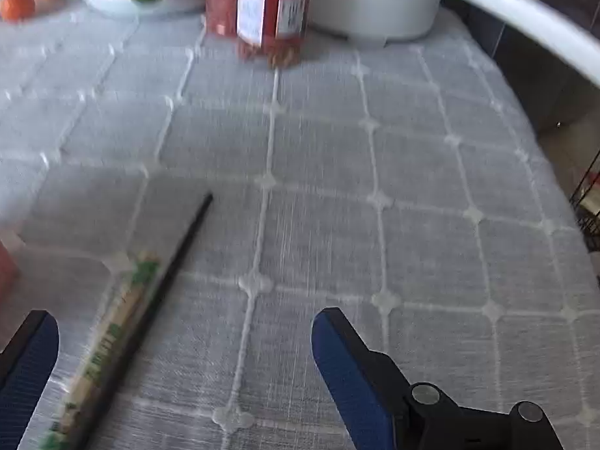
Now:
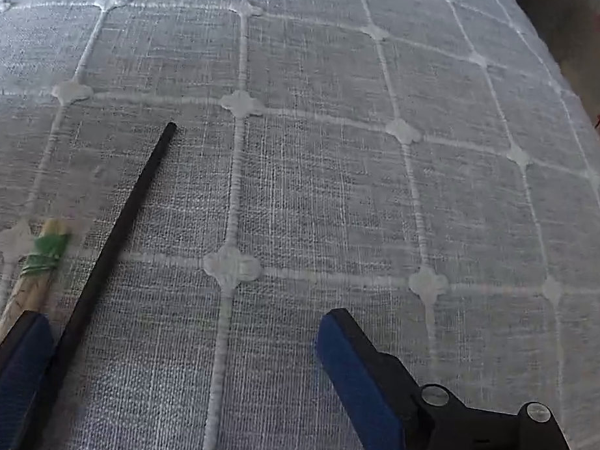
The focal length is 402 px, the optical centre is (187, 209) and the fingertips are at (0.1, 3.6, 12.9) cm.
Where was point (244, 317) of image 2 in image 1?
[262, 313]
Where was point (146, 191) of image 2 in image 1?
[196, 235]
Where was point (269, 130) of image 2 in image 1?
[285, 199]
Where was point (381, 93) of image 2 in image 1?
[367, 172]
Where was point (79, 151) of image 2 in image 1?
[159, 208]
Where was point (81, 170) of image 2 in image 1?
[162, 220]
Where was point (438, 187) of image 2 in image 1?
[402, 238]
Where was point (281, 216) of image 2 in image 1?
[288, 255]
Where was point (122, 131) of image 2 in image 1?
[188, 196]
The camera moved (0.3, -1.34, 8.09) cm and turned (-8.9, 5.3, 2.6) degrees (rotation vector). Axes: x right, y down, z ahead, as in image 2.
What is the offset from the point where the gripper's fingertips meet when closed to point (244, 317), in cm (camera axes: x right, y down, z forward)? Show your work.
In image 1: (262, 313)
Lens distortion: small
With the camera's turn undone = (262, 313) rotated by (8.9, -5.3, -2.6) degrees = (226, 245)
Disparity in y = 245 - 317 = -72 px
Pixels from centre = 245 - 209 = 36 px
Depth = (focal length * move down - pixels from centre * move ahead) / disparity = (402 * (-1.34) - 36 * 8.09) / (-72) = (-538.68 - 291.24) / (-72) = -829.92 / (-72) = 11.5 cm
Right of the camera = (x - centre x) * depth / focal length = (244 - 187) * 11.5 / 402 = 1.6 cm
Down from the camera = (y - centre y) * depth / focal length = (317 - 209) * 11.5 / 402 = 3.1 cm
From the fingertips = (right, down, depth) - fingertips = (1.6, 3.1, 11.5) - (0.1, 3.6, 12.9) = (1.5, -0.5, -1.4) cm
Between the fingers? yes
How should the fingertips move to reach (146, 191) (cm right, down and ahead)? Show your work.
In image 1: (196, 235)
Lens distortion: small
With the camera's turn undone = (196, 235) rotated by (8.9, -5.3, -2.6) degrees = (158, 173)
Disparity in y = 173 - 191 = -18 px
Pixels from centre = 173 - 209 = -36 px
Depth = (focal length * move down - pixels from centre * move ahead) / disparity = (402 * (-1.34) - (-36) * 8.09) / (-18) = (-538.68 - (-291.24)) / (-18) = -247.44 / (-18) = 13.7 cm
Right of the camera = (x - centre x) * depth / focal length = (146 - 187) * 13.7 / 402 = -1.4 cm
Down from the camera = (y - centre y) * depth / focal length = (191 - 209) * 13.7 / 402 = -0.6 cm
From the fingertips = (right, down, depth) - fingertips = (-1.4, -0.6, 13.7) - (0.1, 3.6, 12.9) = (-1.5, -4.2, 0.8) cm
Between the fingers? no
